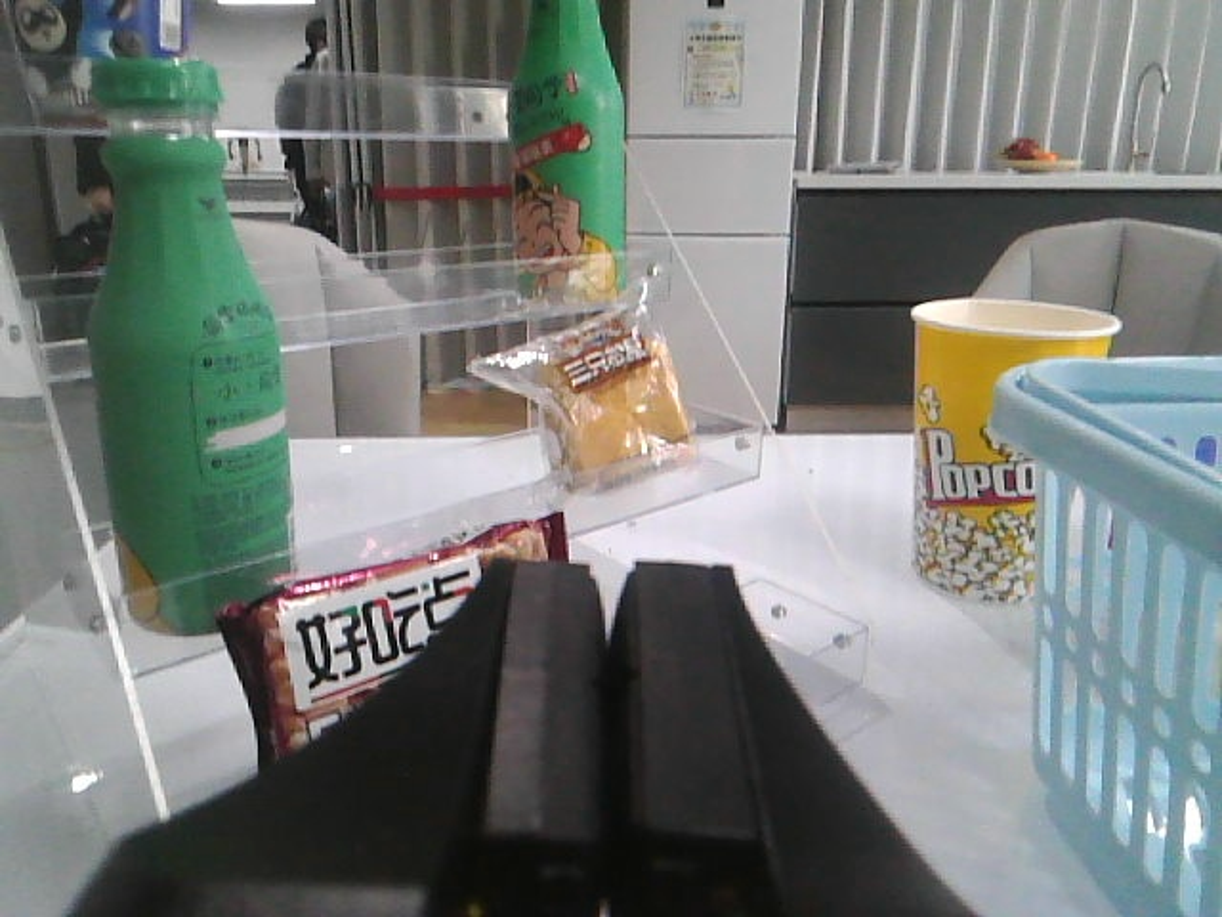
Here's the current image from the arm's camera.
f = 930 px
Viewed from the camera, which direction does the red peanut-cracker packet located at (316, 644) move if it trades places with the popcorn cup located at (974, 520): right or left?
a: left
b: right
b
Would turning the camera to the left make the popcorn cup located at (974, 520) drift toward the edge of the frame?
a: yes
b: no
a
Which side of centre would the red peanut-cracker packet located at (316, 644) appear on in a copy of this photo wrongly mirrored left-to-right once, right or left?
a: left
b: right
b
